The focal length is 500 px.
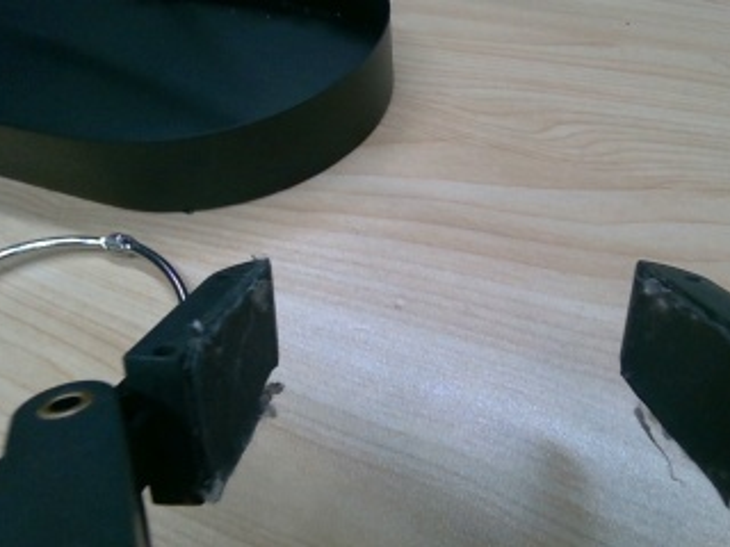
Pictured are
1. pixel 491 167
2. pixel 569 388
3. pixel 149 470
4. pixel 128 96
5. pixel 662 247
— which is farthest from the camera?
pixel 128 96

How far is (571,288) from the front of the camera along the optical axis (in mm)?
146

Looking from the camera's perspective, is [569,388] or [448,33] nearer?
[569,388]

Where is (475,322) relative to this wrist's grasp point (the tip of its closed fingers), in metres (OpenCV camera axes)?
(0.013, 0.008, 0.031)

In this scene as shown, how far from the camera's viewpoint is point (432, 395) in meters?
0.130

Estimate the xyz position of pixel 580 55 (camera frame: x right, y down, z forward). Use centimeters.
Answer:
(10.0, -10.2, 22.2)

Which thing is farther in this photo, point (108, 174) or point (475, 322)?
point (108, 174)

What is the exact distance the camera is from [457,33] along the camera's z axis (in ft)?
0.795

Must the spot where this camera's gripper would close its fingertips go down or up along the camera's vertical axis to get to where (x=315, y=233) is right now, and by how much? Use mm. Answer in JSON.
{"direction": "up", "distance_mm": 20}

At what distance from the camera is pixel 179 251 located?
0.556ft

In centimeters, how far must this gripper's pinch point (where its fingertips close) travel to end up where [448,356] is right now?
3.0

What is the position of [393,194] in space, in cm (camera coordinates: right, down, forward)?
(1.0, -2.8, 17.6)

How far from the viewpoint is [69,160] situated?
0.169m

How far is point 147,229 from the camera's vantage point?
0.582ft

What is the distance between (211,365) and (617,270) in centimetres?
12.7

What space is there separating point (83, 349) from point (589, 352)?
0.471 feet

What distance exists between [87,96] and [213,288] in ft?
0.648

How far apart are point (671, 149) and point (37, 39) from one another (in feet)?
1.009

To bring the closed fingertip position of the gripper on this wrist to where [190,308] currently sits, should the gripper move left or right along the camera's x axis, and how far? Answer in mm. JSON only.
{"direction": "left", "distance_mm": 45}

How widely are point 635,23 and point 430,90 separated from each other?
0.393 ft

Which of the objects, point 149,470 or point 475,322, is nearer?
point 149,470

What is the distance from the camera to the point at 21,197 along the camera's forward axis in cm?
19.3

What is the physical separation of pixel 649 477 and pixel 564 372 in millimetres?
31

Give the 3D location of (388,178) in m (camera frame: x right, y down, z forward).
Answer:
(0.009, -0.035, 0.182)

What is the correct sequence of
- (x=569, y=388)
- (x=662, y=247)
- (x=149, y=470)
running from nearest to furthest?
(x=149, y=470), (x=569, y=388), (x=662, y=247)

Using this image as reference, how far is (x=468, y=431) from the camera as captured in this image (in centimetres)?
12.3

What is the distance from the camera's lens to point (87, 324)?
0.154 m
